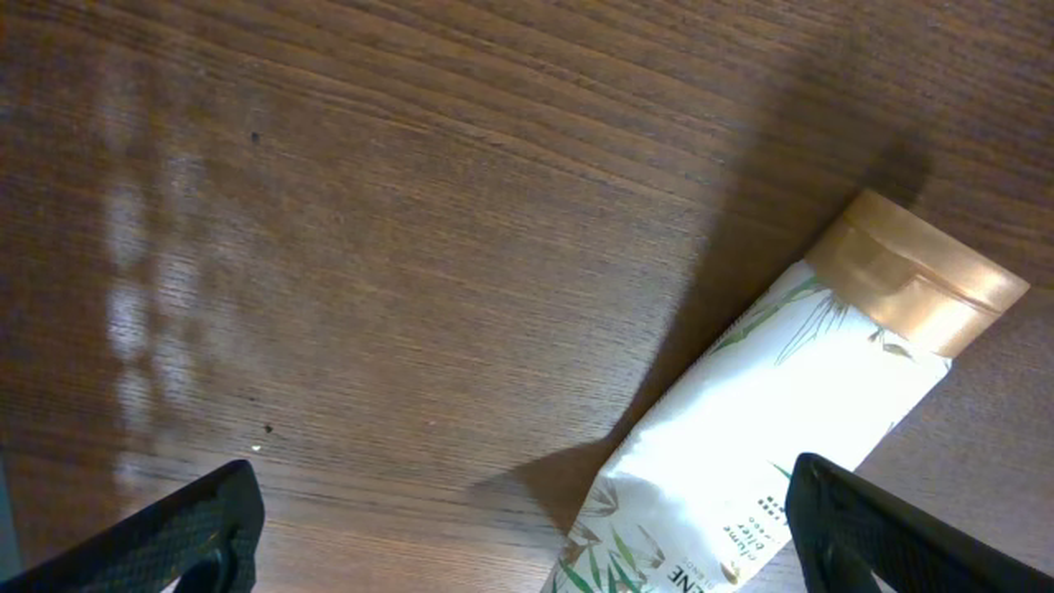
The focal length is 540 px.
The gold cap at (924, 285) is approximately 0.03 meters in width.
